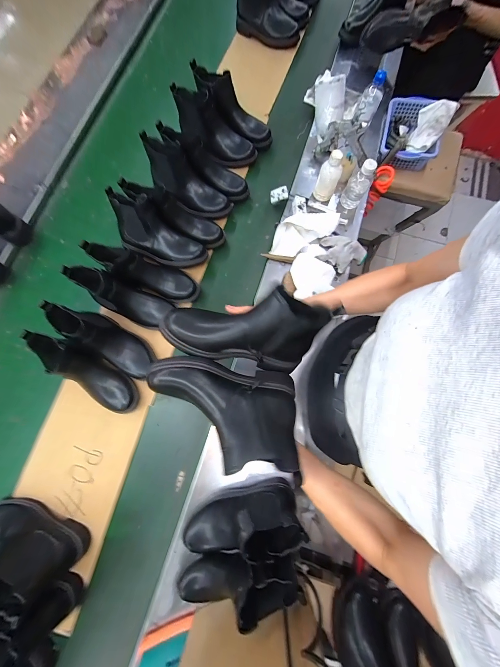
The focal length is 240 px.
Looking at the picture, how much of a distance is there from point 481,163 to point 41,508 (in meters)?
3.063

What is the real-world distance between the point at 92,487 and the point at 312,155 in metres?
1.145

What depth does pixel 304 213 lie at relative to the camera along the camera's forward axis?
2.231 ft

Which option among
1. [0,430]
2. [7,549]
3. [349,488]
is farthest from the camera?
[0,430]

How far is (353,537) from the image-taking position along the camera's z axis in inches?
12.72

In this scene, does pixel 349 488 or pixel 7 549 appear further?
pixel 7 549

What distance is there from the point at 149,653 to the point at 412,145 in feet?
4.926

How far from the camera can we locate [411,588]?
26.8 centimetres

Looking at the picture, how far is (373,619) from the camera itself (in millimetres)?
526

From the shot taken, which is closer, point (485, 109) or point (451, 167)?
point (451, 167)

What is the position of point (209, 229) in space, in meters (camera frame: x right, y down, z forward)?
(-0.119, -0.306, 0.705)

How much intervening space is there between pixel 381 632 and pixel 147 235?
107.4 cm

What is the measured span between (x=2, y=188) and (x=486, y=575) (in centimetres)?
130.5

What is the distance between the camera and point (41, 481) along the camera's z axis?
58.4 cm

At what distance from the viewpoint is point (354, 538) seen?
0.322 m

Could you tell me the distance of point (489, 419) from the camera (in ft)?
0.563

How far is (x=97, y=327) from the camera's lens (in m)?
0.576

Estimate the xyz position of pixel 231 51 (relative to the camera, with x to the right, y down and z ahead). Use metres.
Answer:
(-0.069, -1.060, 0.899)

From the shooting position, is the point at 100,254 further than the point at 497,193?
No

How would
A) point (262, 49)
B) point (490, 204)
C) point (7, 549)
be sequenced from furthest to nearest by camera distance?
point (490, 204)
point (262, 49)
point (7, 549)

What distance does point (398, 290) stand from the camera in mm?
392

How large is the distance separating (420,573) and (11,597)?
691 mm

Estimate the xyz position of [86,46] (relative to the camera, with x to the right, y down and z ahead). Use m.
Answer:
(-0.636, -1.115, 0.927)
